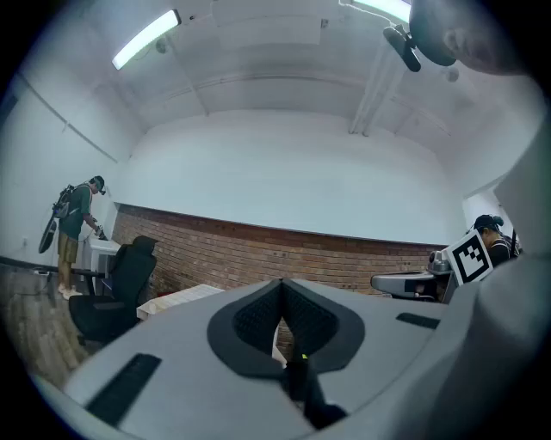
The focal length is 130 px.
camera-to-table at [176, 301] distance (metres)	0.66
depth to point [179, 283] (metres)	1.12
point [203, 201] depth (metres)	1.22
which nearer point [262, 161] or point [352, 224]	point [352, 224]
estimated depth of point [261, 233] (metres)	1.25
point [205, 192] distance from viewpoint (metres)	1.24
